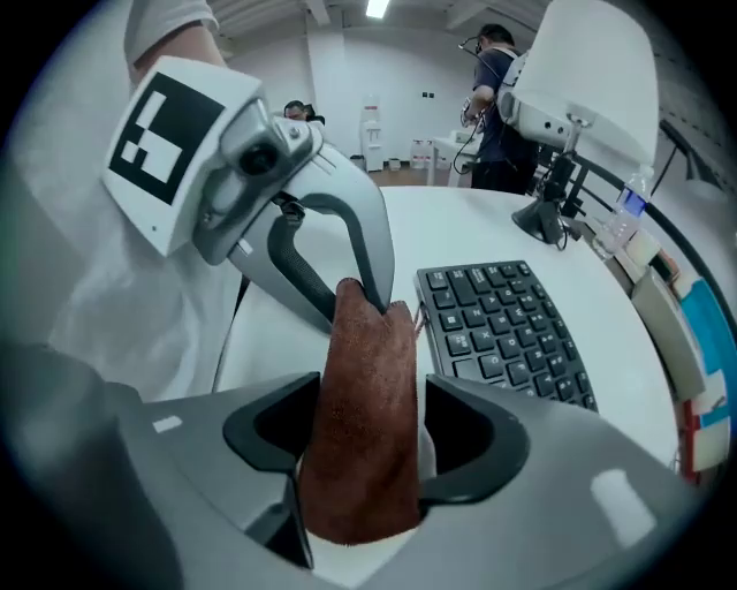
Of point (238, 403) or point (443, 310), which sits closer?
point (238, 403)

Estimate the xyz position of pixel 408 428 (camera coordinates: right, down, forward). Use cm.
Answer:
(2.0, 7.2, 7.7)

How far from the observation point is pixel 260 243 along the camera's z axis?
0.090 metres

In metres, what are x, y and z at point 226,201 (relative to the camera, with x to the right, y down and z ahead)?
(-0.072, -0.045, 0.066)

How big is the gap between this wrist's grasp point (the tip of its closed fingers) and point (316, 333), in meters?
0.057

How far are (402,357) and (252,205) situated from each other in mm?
121

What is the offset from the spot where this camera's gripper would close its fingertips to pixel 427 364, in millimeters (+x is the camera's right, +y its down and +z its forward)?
(49, 1, 13)

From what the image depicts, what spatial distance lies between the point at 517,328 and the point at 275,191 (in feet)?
0.619

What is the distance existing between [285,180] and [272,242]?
0.036 meters

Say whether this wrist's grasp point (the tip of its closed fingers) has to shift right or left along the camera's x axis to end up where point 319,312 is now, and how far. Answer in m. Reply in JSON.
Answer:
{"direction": "left", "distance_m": 0.028}

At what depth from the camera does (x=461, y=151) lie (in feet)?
2.519

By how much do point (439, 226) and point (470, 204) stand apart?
121 mm

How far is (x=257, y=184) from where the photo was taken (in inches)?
2.75

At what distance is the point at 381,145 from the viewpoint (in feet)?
7.730

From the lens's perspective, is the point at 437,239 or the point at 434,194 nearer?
the point at 437,239

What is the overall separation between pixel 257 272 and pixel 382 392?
0.101 m

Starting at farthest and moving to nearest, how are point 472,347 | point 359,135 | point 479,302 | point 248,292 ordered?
point 359,135 → point 248,292 → point 479,302 → point 472,347

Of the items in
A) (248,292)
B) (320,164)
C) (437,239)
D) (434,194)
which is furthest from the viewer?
(434,194)

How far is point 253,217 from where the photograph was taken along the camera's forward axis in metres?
0.083

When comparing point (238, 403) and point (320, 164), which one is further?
point (320, 164)

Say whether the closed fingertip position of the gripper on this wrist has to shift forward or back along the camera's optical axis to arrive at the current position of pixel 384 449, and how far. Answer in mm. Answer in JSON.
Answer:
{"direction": "back", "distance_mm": 39}

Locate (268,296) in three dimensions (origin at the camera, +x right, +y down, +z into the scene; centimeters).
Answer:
(-11.0, 0.6, 17.2)

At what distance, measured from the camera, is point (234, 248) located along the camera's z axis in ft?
0.290

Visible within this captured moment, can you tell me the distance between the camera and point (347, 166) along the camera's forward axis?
85 millimetres

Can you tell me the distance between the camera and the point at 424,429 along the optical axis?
0.305ft

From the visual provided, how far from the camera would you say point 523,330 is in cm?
10.8

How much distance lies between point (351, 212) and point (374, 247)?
0.081 ft
